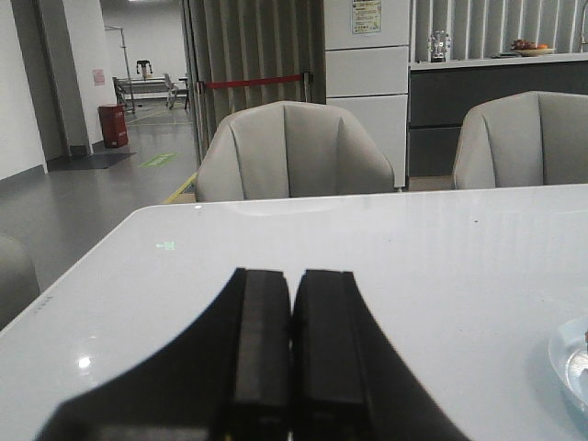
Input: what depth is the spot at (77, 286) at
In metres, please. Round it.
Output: Approx. 0.61 m.
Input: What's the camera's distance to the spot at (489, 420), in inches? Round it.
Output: Approx. 14 in.
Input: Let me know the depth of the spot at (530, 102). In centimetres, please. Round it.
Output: Approx. 108 cm.
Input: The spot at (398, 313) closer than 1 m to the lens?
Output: Yes.
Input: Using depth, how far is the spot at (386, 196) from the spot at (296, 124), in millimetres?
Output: Approx. 396 mm.
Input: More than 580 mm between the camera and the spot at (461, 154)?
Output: Yes.
